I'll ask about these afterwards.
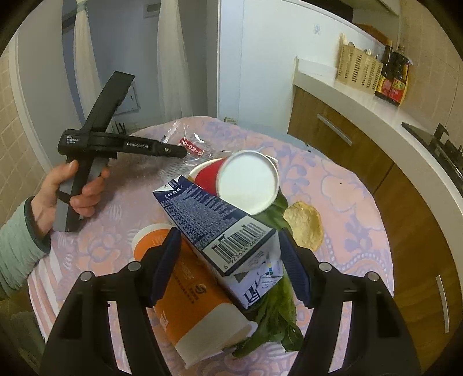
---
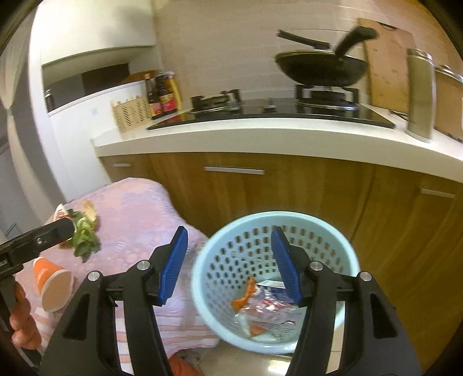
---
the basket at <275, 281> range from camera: 434 millimeters.
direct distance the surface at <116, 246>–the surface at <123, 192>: 202 millimeters.
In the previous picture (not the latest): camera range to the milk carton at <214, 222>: 108 millimeters.
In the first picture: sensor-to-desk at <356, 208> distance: 212 millimeters.
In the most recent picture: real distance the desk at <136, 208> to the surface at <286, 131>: 335 millimeters.
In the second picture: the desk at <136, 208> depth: 341 millimeters.
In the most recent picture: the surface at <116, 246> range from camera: 256 millimeters.
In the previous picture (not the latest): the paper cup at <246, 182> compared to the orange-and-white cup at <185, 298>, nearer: The orange-and-white cup.
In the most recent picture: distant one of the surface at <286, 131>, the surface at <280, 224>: The surface at <280, 224>.
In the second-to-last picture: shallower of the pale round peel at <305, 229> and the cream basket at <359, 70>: The pale round peel.
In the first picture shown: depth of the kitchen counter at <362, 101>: 285 millimeters.
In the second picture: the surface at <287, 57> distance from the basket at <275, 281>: 615 millimeters.
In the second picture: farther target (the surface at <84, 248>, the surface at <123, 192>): The surface at <123, 192>.
